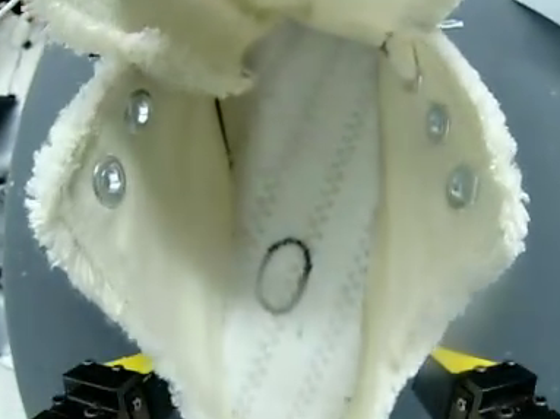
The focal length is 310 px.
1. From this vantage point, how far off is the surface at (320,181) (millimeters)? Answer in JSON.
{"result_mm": 135}
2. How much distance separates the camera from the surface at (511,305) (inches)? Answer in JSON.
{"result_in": 5.4}
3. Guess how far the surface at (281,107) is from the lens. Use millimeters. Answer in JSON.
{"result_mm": 143}
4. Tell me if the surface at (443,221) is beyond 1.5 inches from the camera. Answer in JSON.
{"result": true}
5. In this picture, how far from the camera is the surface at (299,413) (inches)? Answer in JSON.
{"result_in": 4.7}
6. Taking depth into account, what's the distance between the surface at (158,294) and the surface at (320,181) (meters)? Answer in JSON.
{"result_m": 0.085}
